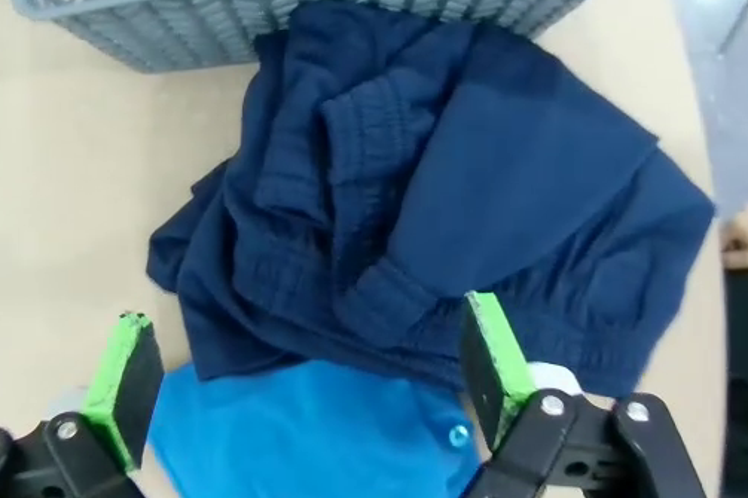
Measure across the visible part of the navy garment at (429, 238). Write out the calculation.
Actual size ≈ 17.7 cm
Edges: (424, 379), (438, 23)
Size in pixels = √((438 - 424)² + (379 - 23)²) = 356 px
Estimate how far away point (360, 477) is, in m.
0.27
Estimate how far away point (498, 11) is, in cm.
26.4
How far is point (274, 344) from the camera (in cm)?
27.1
